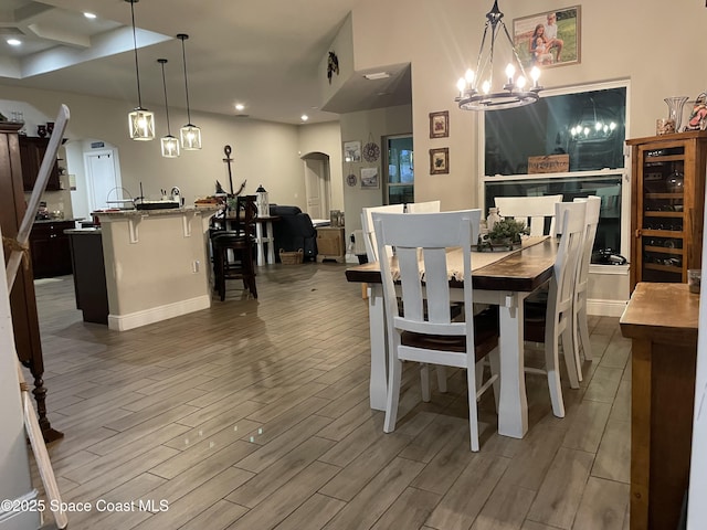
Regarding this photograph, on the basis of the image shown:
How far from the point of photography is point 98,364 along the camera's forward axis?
3.77 m

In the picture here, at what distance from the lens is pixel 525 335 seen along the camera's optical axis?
272cm

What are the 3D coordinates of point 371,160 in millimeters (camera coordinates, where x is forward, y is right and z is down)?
(8203, 290, -1658)

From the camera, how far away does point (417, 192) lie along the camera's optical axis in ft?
17.6

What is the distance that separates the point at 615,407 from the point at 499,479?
3.27ft

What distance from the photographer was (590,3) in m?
4.31

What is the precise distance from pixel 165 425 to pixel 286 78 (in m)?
6.10

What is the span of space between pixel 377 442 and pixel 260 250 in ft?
22.1

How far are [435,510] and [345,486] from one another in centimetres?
38

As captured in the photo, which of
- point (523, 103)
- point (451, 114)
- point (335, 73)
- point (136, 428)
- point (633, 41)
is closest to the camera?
point (136, 428)

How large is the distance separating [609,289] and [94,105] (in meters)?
7.94

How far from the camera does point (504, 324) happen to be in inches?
93.4

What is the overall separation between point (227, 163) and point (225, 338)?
6.99 m

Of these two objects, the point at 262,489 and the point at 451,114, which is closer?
the point at 262,489

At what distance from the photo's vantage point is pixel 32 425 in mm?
1911

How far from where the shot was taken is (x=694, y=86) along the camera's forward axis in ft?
13.2

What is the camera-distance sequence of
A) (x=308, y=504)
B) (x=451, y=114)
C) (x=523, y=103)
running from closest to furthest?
(x=308, y=504)
(x=523, y=103)
(x=451, y=114)

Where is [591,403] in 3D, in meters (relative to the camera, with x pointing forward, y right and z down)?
(2.74, 1.26, 0.74)

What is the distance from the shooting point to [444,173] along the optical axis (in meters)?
5.19

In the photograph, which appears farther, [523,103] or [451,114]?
[451,114]

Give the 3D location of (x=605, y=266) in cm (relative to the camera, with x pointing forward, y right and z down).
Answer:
(460, 225, 1)

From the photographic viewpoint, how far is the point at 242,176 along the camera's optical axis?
36.1 ft

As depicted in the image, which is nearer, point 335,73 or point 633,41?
point 633,41
